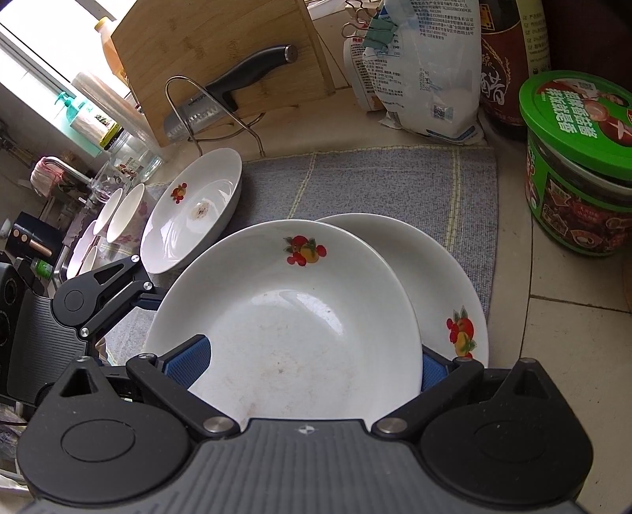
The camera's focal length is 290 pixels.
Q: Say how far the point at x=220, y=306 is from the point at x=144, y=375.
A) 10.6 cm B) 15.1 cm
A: A
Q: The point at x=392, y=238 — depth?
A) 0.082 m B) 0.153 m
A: B
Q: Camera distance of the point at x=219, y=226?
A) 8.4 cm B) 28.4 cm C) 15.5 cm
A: B
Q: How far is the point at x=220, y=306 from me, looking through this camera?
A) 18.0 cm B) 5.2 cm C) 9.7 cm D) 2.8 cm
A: A
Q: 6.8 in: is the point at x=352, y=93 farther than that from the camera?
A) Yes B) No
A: A
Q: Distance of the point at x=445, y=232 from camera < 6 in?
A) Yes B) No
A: B
